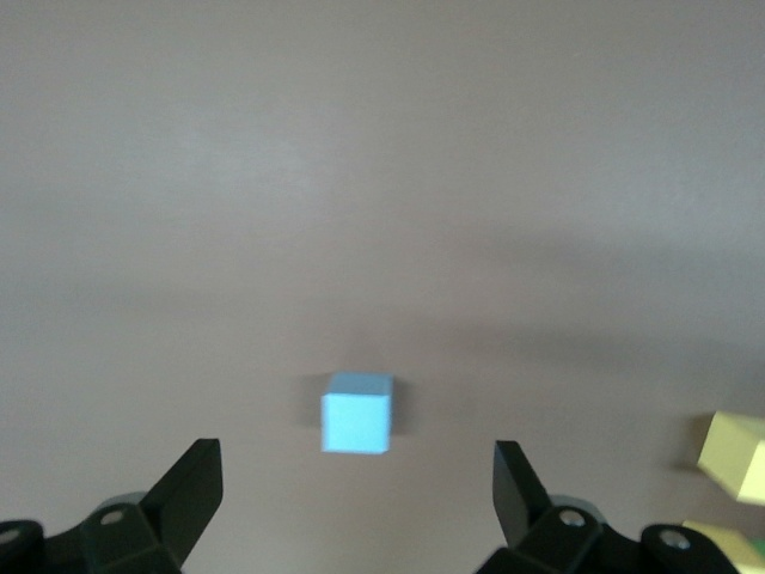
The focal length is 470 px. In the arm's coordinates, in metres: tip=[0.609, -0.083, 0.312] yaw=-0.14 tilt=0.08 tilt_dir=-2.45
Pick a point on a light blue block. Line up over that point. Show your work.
Light blue block: at (356, 397)
Going straight down, the gripper lands at: (392, 306)
Error right in the image ≈ -0.033 m
Error up in the image ≈ -0.078 m
Image right, in the arm's axes = (cos(yaw), sin(yaw)) = (cos(-0.14), sin(-0.14)) = (0.990, -0.140)
Image up, in the arm's axes = (-sin(yaw), cos(yaw)) = (0.140, 0.990)
Move = error right * image right + error up * image up = -0.033 * (0.990, -0.140) + (-0.078) * (0.140, 0.990) = (-0.044, -0.073) m
New position = tip + move = (0.609, -0.083) + (-0.044, -0.073) = (0.565, -0.156) m
Distance to move = sqrt((-0.044)^2 + (-0.073)^2) = 0.085 m
Lined up before moving (within 0.02 m)? 0.085 >= 0.02, so no
